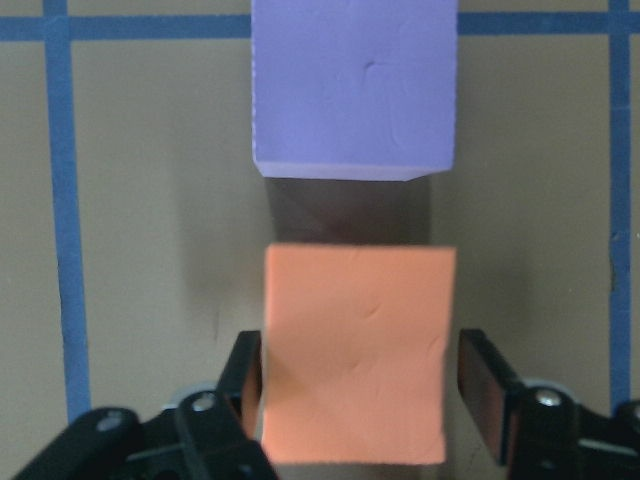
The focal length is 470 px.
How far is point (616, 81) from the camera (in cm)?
20.9
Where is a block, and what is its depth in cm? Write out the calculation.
Position in the image: (358, 315)
Endpoints: (266, 353), (443, 357)
Size in the image = sqrt((443 - 266)**2 + (357 - 353)**2) = 177 px
Actual size ~ 5.5 cm
Distance from the camera = focal length * actual size / size in the image = 470 * 5.5 / 177 = 14.6 cm
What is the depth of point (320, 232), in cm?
20.4
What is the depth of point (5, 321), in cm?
19.7
